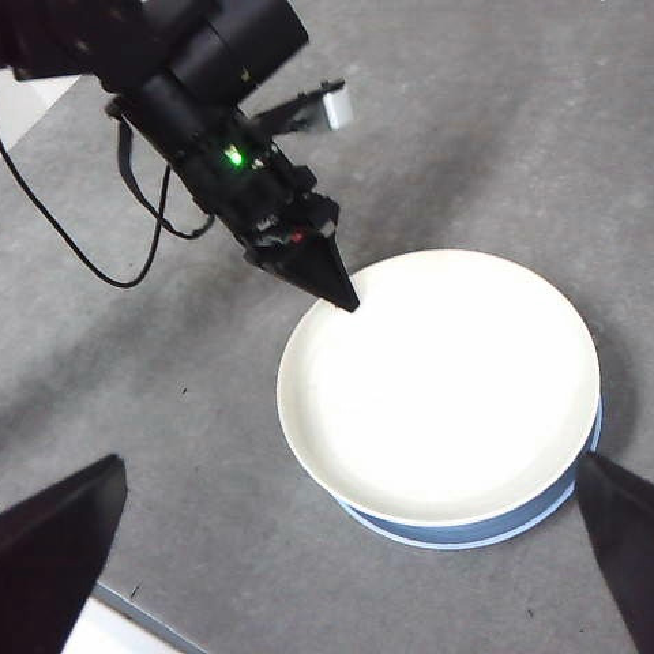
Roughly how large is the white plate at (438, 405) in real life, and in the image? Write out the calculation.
Real size ≈ 20.2 cm
Edge pixels: (277, 388), (598, 388)
Apparent size = 598 - 277 = 321 px
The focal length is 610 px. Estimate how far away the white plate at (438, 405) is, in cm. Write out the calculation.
Distance = focal length × real size / apparent size = 610 × 20.2 / 321 = 38.4 cm
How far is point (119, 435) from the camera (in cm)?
50.8
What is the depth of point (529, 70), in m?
0.624
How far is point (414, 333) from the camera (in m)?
0.440
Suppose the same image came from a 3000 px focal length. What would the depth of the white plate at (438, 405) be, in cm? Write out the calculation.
Distance = focal length × real size / apparent size = 3000 × 20.2 / 321 = 188.8 cm
